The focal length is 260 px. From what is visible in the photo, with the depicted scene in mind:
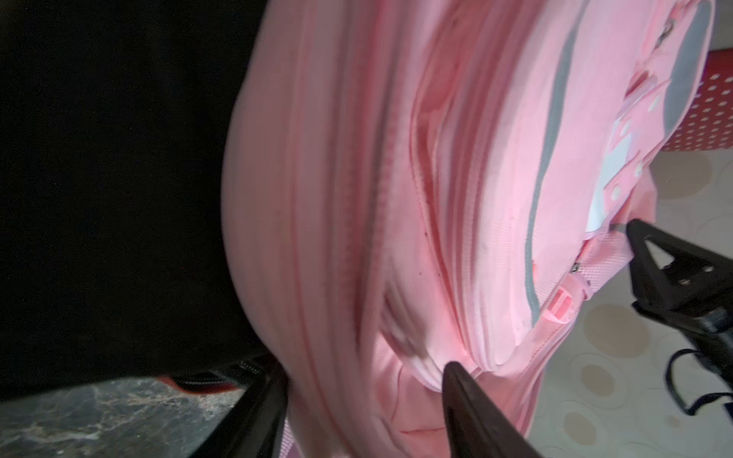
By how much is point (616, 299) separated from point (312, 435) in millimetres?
770

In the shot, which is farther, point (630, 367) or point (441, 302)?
point (630, 367)

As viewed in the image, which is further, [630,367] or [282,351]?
[630,367]

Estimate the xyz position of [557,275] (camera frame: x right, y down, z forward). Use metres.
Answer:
(0.139, 0.032, 0.185)

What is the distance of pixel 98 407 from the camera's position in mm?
121

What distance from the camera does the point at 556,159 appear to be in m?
0.106

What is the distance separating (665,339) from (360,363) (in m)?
0.772

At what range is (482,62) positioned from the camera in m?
0.063

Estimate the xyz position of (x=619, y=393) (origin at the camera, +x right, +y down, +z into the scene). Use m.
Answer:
(0.550, 0.332, 0.549)

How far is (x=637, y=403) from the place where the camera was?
530mm

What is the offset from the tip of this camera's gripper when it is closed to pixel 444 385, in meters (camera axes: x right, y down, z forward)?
(0.024, -0.007, -0.019)

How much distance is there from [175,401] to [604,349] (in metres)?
0.796

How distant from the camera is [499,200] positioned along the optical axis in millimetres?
85

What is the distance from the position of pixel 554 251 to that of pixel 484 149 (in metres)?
0.127

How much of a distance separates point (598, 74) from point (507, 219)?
61 millimetres

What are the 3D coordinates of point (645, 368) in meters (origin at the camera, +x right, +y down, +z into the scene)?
(0.584, 0.271, 0.530)

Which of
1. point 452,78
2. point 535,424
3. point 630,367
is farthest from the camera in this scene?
point 535,424

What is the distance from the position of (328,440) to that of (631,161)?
316mm

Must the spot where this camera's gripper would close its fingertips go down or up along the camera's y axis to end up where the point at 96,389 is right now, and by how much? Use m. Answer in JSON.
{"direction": "down", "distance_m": 0.020}

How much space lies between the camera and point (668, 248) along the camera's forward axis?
0.776ft

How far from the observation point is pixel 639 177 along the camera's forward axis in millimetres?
255

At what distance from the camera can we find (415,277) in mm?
89

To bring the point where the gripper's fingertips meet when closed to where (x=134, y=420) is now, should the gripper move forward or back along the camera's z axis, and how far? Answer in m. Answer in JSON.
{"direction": "forward", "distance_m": 0.036}

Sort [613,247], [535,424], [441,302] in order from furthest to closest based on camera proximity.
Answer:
[535,424], [613,247], [441,302]

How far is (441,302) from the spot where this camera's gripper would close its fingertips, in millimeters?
39

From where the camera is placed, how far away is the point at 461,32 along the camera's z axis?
6.2 cm
